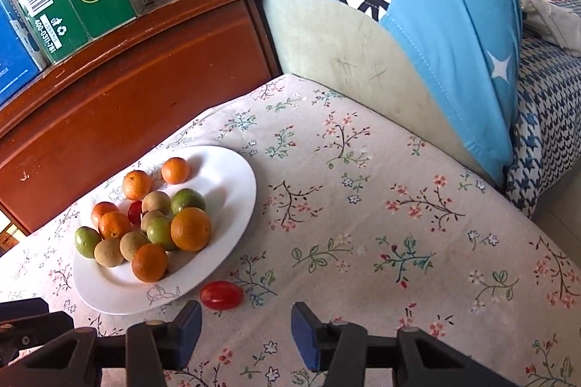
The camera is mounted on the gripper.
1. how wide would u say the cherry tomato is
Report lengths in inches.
My estimate is 0.8 inches.
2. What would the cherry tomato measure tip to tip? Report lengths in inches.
Estimated 1.2 inches.
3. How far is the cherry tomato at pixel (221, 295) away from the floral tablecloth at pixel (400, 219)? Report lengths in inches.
Close to 5.4 inches.
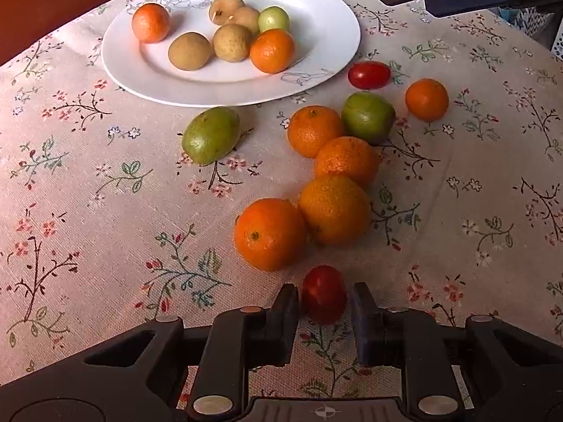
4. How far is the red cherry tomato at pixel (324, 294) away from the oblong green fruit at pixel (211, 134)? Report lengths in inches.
Close to 4.1 inches.
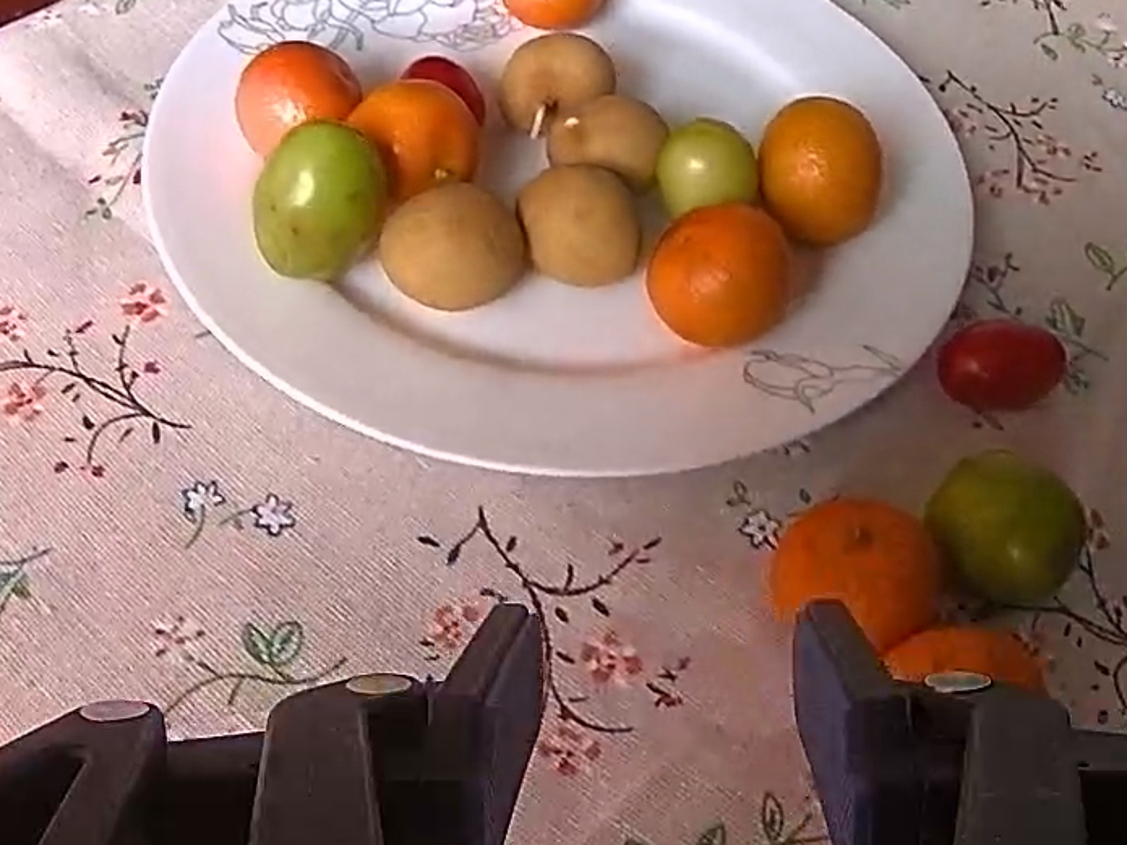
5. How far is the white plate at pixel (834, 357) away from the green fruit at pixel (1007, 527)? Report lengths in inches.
Close to 2.2 inches.
